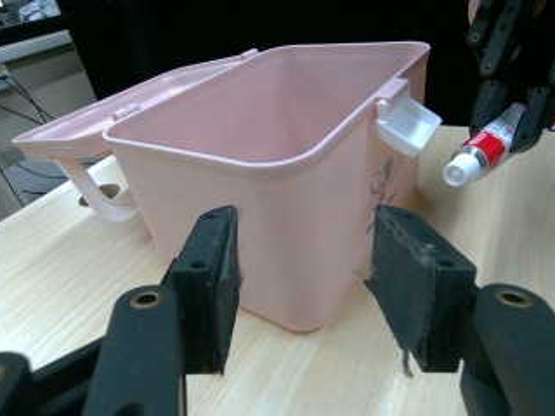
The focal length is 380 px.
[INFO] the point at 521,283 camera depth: 25.1 centimeters
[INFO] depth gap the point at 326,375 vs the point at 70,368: 15.3 centimeters
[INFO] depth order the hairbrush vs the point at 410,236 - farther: not visible
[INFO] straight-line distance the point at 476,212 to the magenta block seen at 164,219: not in the image
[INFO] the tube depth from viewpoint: 21.0 centimeters
